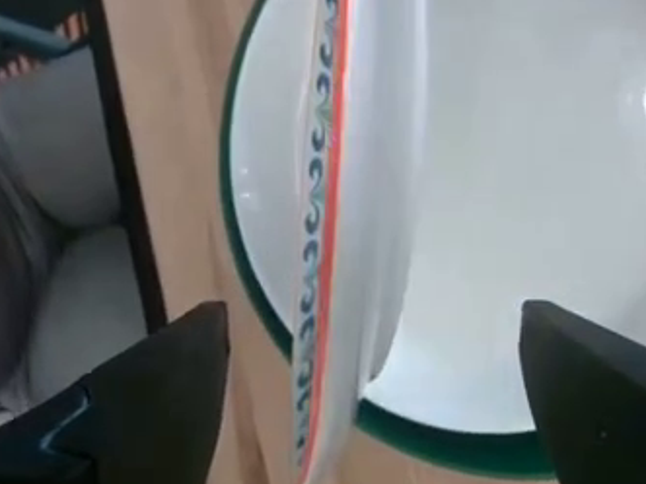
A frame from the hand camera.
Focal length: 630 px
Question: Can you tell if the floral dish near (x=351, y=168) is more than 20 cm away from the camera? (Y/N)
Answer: N.

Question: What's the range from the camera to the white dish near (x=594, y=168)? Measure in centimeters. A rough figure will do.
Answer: 23

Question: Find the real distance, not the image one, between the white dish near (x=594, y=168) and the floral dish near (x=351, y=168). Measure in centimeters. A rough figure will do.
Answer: 15

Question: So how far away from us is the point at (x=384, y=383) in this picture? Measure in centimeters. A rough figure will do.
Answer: 27

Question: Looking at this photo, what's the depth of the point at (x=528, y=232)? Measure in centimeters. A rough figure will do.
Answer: 24

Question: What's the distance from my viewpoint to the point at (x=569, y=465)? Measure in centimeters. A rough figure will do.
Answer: 9

